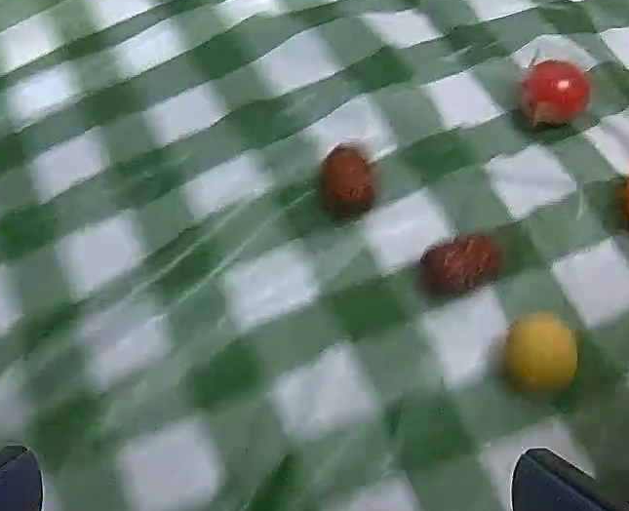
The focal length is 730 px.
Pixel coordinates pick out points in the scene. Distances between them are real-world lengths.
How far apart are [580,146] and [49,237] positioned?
0.245m

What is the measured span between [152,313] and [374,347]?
0.293 ft

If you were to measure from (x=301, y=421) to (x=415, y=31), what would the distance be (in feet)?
0.712

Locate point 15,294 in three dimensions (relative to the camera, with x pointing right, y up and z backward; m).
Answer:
(-0.129, -0.017, -0.294)

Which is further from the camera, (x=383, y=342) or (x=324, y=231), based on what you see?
(x=324, y=231)

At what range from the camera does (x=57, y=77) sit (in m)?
0.374

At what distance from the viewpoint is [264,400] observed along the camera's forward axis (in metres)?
0.257

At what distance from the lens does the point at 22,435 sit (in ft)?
0.833

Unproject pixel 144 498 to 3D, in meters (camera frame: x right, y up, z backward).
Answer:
(-0.059, -0.085, -0.238)

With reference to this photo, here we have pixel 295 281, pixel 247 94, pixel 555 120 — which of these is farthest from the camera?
pixel 247 94

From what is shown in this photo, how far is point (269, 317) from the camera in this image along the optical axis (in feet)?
0.916

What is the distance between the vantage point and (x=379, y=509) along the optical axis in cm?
22.9

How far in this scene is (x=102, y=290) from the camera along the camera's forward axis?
0.292 meters

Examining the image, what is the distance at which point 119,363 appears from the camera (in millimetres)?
271

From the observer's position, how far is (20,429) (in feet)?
0.838

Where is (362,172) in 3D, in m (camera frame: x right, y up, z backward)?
(0.020, 0.035, -0.304)

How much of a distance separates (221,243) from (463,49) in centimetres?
16.2

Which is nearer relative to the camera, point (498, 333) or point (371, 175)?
point (498, 333)

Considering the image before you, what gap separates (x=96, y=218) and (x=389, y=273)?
133 mm

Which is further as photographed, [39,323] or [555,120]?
[555,120]

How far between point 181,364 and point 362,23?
0.679ft

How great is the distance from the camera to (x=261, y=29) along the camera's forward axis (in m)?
0.375

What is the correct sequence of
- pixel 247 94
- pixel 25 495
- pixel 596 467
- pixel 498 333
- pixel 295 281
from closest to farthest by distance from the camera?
pixel 25 495 → pixel 596 467 → pixel 498 333 → pixel 295 281 → pixel 247 94
